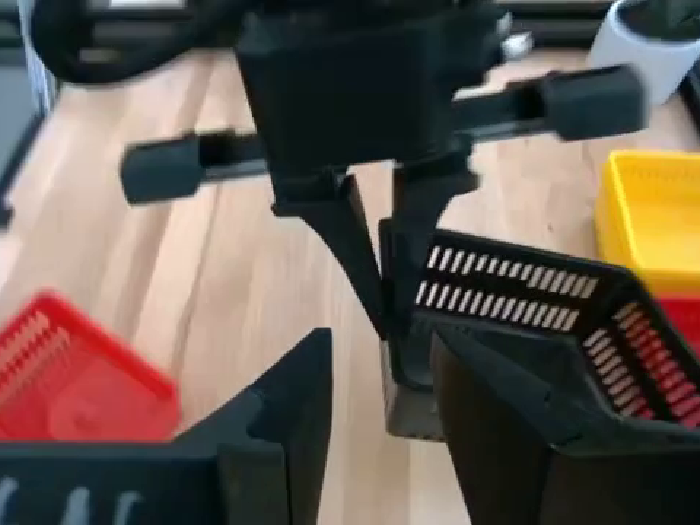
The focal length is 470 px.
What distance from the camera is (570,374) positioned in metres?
0.27

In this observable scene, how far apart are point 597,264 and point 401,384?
0.15 meters

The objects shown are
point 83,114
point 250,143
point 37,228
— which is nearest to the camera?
point 250,143

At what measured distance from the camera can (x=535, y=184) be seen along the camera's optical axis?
467 mm

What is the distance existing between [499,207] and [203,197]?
28.9cm

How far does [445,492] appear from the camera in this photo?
0.33 metres

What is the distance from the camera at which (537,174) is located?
0.47 meters

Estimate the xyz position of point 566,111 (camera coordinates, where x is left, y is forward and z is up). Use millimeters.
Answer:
(-69, 154, 48)

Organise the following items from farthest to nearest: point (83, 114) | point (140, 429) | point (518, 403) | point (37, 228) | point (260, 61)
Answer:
1. point (83, 114)
2. point (37, 228)
3. point (140, 429)
4. point (260, 61)
5. point (518, 403)

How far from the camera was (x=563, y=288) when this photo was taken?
0.27 meters

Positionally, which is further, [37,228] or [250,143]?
[37,228]

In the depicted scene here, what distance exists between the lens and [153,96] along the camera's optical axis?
1.804ft

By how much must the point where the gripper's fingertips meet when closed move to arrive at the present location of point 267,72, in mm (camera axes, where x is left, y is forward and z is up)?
(30, 19, 71)

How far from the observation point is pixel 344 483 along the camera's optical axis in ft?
1.10

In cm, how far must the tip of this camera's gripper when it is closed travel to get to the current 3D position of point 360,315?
29.4

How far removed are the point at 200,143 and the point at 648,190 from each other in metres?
0.40

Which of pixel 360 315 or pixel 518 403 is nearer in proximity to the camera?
pixel 518 403

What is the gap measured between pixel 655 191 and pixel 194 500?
1.569ft

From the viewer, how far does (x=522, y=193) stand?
0.46 m

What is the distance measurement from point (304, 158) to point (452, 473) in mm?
279

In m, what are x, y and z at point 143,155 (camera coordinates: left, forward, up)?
(0.074, 0.167, 0.038)

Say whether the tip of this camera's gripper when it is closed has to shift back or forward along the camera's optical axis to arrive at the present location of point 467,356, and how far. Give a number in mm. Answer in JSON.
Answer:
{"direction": "back", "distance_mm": 21}

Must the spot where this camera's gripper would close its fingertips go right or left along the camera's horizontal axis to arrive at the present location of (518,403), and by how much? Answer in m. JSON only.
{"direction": "right", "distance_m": 0.017}

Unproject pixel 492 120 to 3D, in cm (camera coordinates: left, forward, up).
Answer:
(-5.0, 16.9, 5.0)

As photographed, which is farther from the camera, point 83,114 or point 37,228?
point 83,114

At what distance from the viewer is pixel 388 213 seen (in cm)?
45.3
